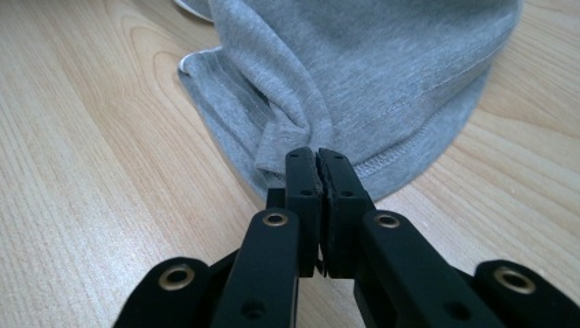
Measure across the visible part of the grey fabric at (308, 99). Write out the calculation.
Actual size ~ 14.4 cm
Endpoints: (193, 99), (478, 99)
Size in the image = 478 - 193 = 285 px
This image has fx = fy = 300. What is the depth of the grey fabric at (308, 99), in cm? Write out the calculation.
Distance from the camera = focal length * actual size / size in the image = 300 * 14.4 / 285 = 15.2 cm
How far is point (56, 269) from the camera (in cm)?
10.6
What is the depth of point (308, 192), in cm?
7.8
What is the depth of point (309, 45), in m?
0.152
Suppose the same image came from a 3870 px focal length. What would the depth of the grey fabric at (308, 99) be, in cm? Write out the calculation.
Distance from the camera = focal length * actual size / size in the image = 3870 * 14.4 / 285 = 195.5 cm
